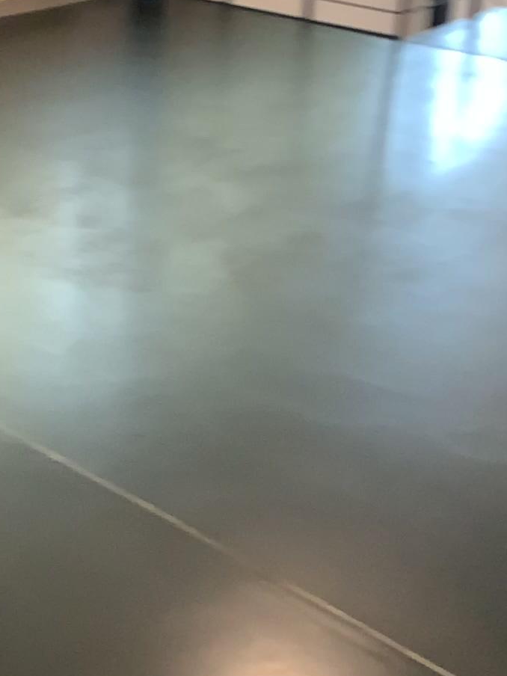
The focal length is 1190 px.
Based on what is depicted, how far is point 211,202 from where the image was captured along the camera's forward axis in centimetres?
436

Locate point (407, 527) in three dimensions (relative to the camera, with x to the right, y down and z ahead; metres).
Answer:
(0.34, 0.41, 2.67)

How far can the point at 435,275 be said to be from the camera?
3890 millimetres

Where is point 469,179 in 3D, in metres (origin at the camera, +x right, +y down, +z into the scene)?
(0.85, -0.62, 4.72)

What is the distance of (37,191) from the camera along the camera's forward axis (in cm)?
433

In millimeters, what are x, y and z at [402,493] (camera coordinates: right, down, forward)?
(338, 356, 2778)

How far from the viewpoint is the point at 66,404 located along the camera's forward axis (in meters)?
3.01

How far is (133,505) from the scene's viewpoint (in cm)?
264

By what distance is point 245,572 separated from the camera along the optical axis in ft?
8.12

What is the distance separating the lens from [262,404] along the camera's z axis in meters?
3.09

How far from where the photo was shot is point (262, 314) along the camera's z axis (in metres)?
3.55

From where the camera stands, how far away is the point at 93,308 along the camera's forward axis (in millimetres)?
3505
